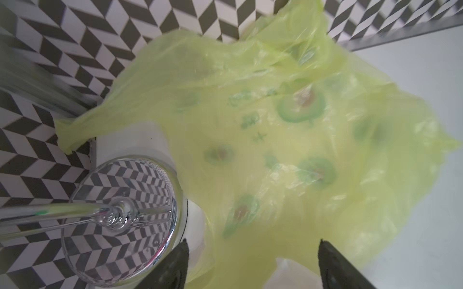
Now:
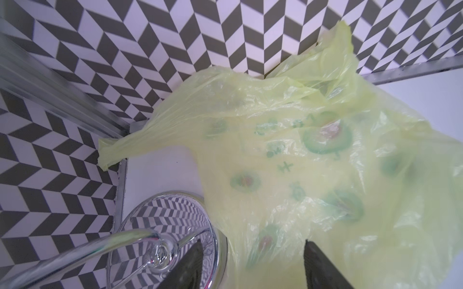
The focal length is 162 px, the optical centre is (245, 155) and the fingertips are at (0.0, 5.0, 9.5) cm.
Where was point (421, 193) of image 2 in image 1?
[386, 152]
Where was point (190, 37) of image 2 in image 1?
out of view
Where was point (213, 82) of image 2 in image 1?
[176, 48]
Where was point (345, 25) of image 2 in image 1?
out of view
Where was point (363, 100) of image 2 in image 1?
[334, 63]
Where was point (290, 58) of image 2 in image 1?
[260, 18]
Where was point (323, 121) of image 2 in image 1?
[296, 88]
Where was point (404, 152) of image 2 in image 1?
[372, 114]
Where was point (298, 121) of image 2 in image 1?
[272, 90]
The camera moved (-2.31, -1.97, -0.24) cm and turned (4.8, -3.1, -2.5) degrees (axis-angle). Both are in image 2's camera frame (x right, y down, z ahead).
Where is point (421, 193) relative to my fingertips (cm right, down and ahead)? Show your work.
Same point in image 1: (386, 152)
Lens distortion: small, but non-square pixels can throw off triangulation
Depth by eye ~ 18.7 cm
Right of the camera ~ 20.3 cm
Down from the camera ~ 4.1 cm
Offset = (right, down, depth) - fingertips = (20.3, 4.1, 18.7) - (0.0, 5.0, 9.5) = (20.3, -0.9, 9.2) cm
Between the fingers? no
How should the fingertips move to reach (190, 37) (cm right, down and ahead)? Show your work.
Same point in image 1: out of view, so can't triangulate
Depth by eye ~ 21.0 cm
Right of the camera ~ -7.1 cm
Down from the camera ~ -14.4 cm
Offset = (right, down, depth) - fingertips = (-7.1, -14.4, 21.0) - (0.0, 5.0, 9.5) = (-7.1, -19.4, 11.5) cm
Between the fingers? no
